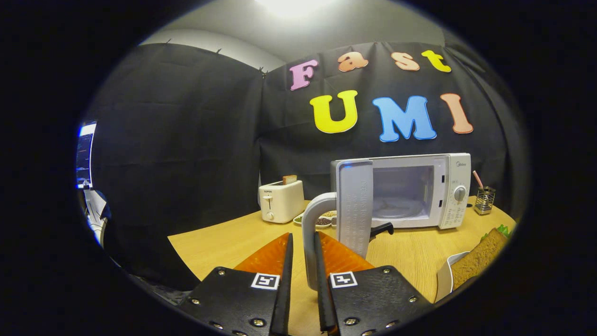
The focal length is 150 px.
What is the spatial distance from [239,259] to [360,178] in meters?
0.331

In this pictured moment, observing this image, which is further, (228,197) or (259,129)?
(259,129)

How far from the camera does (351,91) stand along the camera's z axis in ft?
2.596

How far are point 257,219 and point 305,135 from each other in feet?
2.080

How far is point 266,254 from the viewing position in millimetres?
97

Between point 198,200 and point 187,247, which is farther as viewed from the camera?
point 198,200

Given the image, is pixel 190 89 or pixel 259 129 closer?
pixel 190 89

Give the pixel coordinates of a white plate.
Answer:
(443, 278)

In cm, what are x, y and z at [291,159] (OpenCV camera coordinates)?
(-4.8, -6.2, 100.6)

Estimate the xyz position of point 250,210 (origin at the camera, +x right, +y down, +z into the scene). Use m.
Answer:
(-0.343, 0.338, 1.014)

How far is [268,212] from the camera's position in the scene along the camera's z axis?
0.552 meters

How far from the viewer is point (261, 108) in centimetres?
114.0

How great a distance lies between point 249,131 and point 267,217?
757 millimetres

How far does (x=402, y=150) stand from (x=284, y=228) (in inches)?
27.00

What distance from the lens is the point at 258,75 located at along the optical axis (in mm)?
1147

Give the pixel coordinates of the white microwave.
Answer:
(422, 190)

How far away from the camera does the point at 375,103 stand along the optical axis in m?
0.717

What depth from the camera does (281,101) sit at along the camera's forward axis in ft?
3.467

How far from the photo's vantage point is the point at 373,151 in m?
0.739

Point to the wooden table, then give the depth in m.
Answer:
(223, 245), 0.342 m
